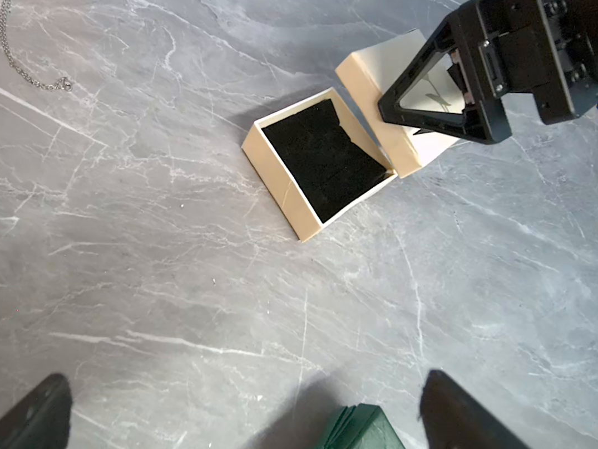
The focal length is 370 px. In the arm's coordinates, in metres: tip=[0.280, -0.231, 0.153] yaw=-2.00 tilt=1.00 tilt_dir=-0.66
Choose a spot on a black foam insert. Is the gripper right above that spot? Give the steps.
Black foam insert: pixel (336, 173)
Going straight down, the gripper lands at: (167, 393)
Offset right in the image ≈ 0.106 m
Offset up in the image ≈ 0.136 m
Image right, in the arm's axes = (cos(yaw), sin(yaw)) = (cos(-2.00), sin(-2.00)) = (-0.416, -0.909)
Image up, in the arm's axes = (-sin(yaw), cos(yaw)) = (0.909, -0.416)
Move = offset right · image right + offset up · image up = 0.106 · (-0.416, -0.909) + 0.136 · (0.909, -0.416) = (0.080, -0.153) m
Goal = tip + move = (0.280, -0.231) + (0.080, -0.153) = (0.360, -0.384) m
Length of the move = √(0.080² + (-0.153)²) = 0.173 m
Lined up (within 0.02 m)? 0.173 ≥ 0.02, so no
